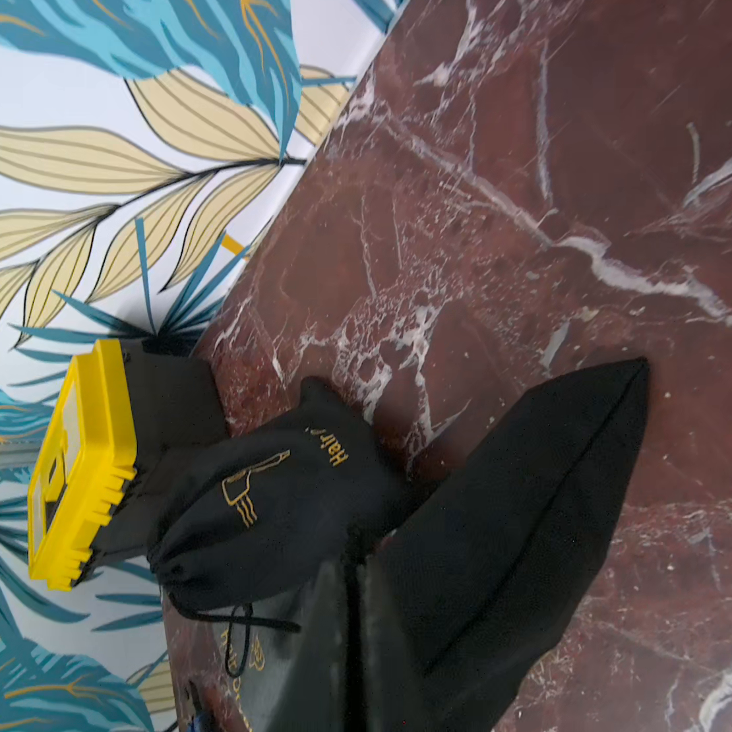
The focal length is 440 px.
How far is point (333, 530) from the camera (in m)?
0.331
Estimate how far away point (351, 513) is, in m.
0.331
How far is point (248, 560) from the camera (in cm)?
33.1
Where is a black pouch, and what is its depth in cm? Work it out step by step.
Position in the image: (275, 494)
Edge pixels: (160, 584), (375, 437)
Size in the image = √((375 − 160)² + (584 − 437)²) = 260 px
True size ≈ 20.4 cm
Depth = focal length × true size / size in the image = 440 × 20.4 / 260 = 34.5 cm
